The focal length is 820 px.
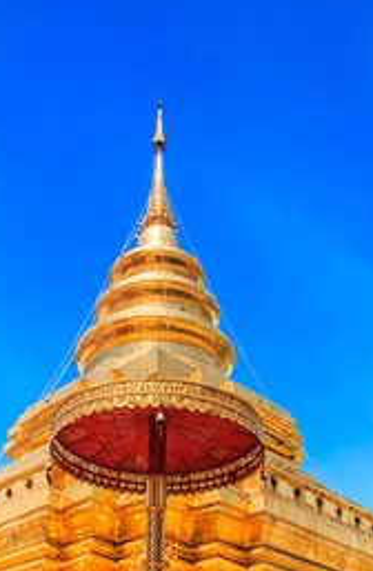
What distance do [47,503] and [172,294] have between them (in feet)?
28.5

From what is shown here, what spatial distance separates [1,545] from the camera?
18.1 meters

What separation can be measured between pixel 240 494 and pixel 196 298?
812 cm

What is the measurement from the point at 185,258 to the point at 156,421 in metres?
15.7

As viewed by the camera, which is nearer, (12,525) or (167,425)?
(167,425)

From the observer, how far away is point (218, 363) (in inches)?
922

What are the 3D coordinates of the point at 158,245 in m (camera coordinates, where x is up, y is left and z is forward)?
(1.19, 0.89, 26.53)

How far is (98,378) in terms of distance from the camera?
65.7 ft

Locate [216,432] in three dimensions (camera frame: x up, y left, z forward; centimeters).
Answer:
(-209, -43, 1152)

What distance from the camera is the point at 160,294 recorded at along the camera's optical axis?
79.7 ft

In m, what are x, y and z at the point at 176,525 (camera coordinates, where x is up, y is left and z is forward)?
(-5.10, 0.21, 16.94)

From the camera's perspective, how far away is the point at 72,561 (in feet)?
54.3

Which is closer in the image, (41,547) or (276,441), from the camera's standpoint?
(41,547)

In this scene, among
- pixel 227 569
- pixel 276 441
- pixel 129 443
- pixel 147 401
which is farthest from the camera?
pixel 276 441

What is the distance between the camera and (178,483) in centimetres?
1279

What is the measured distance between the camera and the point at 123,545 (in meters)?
16.8

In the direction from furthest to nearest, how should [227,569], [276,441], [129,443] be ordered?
[276,441] → [227,569] → [129,443]

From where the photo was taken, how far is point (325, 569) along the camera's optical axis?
61.6 ft

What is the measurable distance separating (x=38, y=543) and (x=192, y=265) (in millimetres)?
11789

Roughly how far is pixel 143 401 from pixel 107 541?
7.85 meters

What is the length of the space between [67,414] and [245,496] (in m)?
8.51

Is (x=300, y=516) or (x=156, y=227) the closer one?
(x=300, y=516)

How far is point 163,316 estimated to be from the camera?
892 inches
